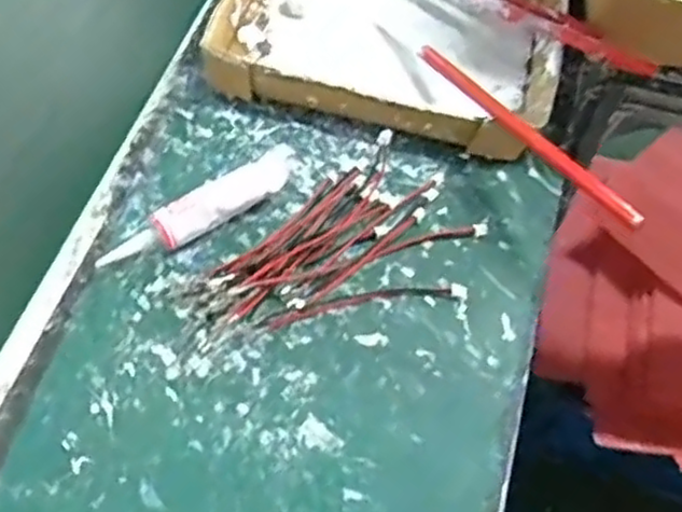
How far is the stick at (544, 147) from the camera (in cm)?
46.8
